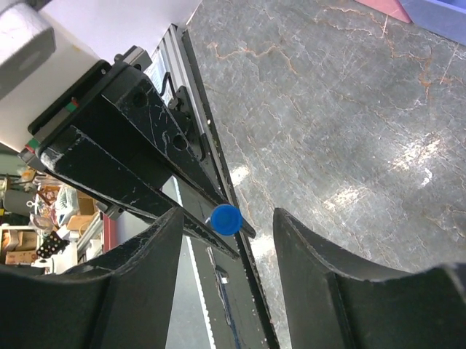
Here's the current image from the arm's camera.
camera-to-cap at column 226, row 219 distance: 0.12 meters
